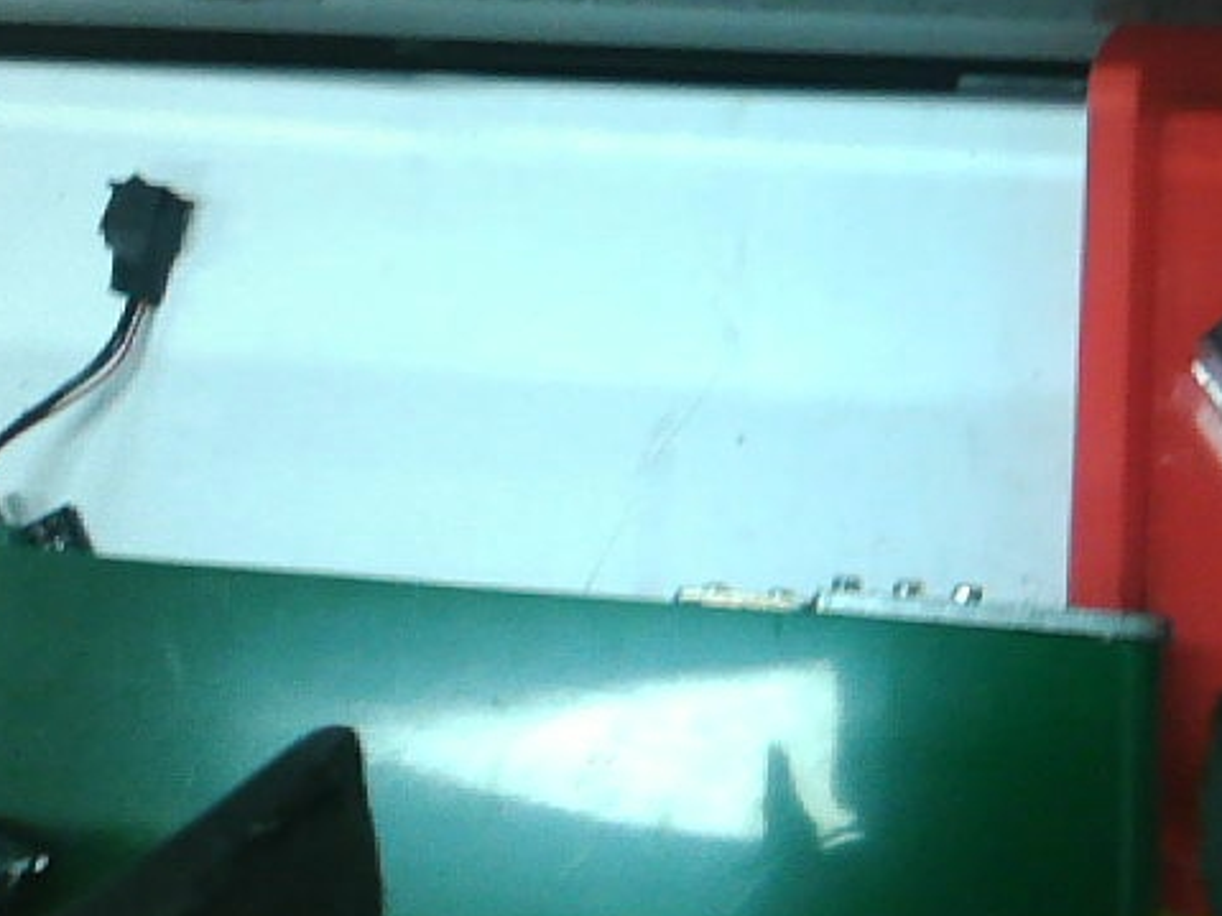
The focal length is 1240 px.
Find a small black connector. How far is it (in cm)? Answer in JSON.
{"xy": [146, 220], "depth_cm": 40.1}
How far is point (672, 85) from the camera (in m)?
0.408
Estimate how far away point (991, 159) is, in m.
0.390
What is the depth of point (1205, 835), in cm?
11.8
